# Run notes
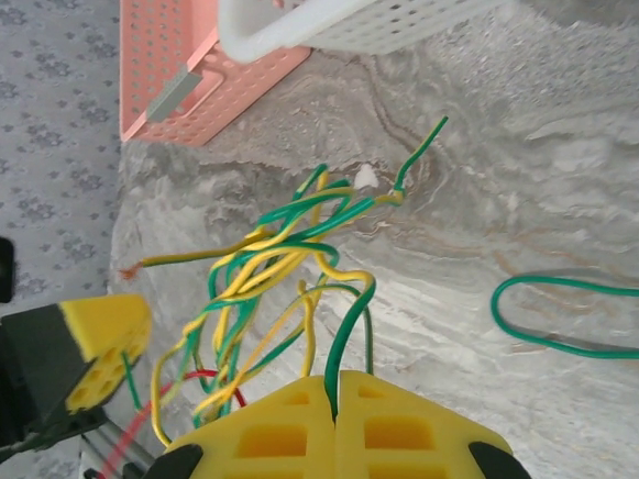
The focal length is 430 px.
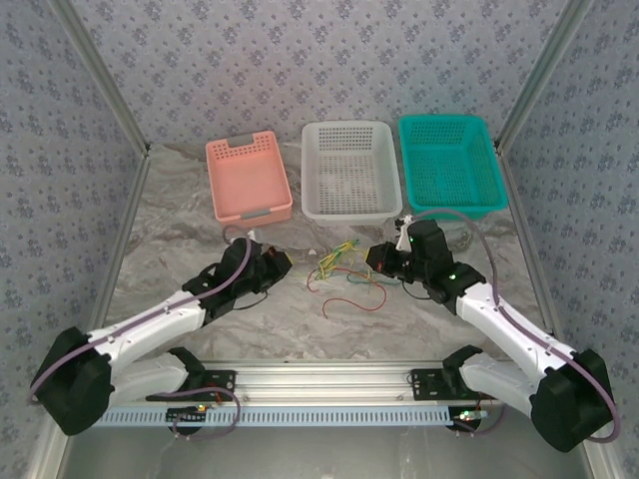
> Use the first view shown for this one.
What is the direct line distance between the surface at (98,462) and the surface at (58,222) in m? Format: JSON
{"value_m": 0.368}
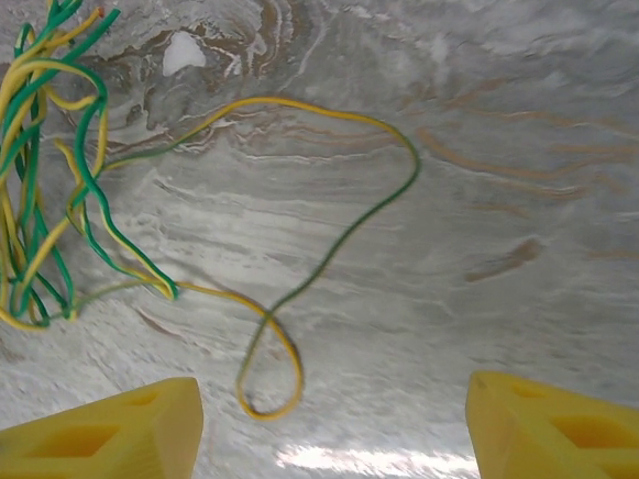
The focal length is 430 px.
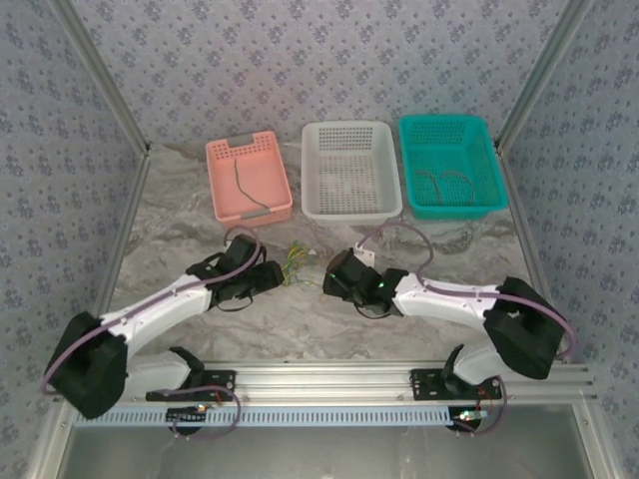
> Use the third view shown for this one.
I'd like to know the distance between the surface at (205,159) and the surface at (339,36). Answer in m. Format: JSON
{"value_m": 0.069}
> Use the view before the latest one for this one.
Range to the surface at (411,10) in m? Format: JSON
{"value_m": 0.141}
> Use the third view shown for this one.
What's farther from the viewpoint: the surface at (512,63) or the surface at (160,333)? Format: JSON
{"value": "surface at (160,333)"}
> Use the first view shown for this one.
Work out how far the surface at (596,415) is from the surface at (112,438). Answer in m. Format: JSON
{"value_m": 0.616}
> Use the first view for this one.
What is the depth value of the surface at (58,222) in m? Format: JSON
{"value_m": 0.685}
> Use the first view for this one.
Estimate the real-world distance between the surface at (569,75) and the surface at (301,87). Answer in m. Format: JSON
{"value_m": 0.210}
